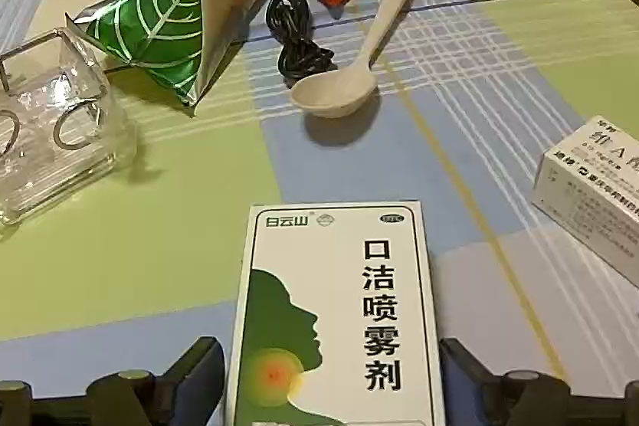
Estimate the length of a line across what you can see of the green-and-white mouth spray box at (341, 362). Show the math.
Physical size: about 5.2 cm
Opposite edges: (231, 362), (438, 362)
Size in the image = 438 - 231 = 207 px
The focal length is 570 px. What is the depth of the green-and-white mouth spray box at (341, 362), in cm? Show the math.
Depth = focal length * physical size / size in the image = 570 * 5.2 / 207 = 14.3 cm
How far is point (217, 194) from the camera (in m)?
0.234
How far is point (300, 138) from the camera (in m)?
0.254
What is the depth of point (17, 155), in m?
0.228
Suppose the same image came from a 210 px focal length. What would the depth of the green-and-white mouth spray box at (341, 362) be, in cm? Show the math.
Depth = focal length * physical size / size in the image = 210 * 5.2 / 207 = 5.3 cm
